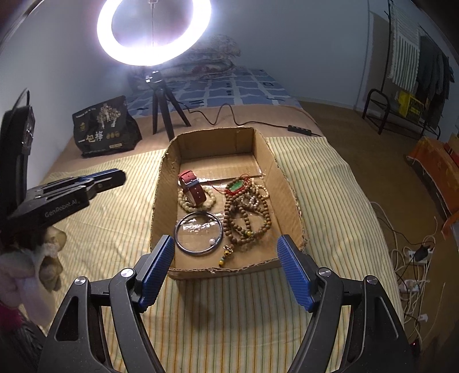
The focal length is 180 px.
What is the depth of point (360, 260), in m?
0.199
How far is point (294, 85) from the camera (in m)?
1.400
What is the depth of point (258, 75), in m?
1.064
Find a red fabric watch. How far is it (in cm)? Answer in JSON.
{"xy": [188, 180], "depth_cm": 24.5}
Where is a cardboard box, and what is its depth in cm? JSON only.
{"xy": [219, 155], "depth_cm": 36.6}
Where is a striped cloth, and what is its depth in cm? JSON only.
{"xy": [243, 323], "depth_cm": 16.6}
